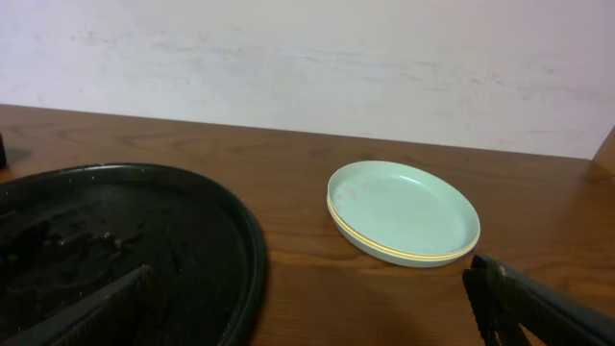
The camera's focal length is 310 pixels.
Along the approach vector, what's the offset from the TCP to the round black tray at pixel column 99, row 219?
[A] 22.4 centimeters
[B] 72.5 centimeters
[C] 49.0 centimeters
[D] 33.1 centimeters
[A]
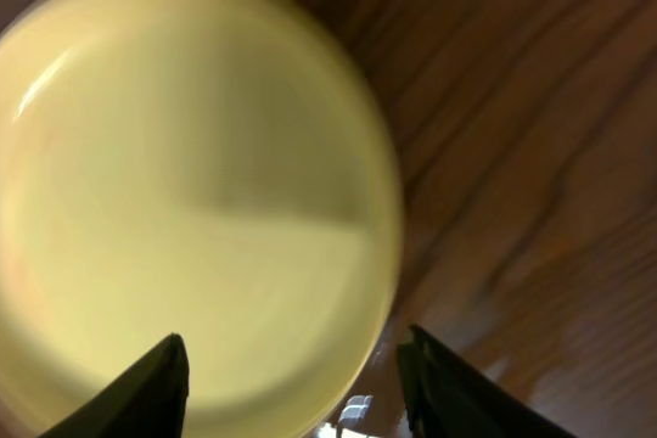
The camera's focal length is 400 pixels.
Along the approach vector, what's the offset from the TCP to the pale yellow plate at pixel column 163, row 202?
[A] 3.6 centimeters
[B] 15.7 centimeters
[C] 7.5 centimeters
[C]
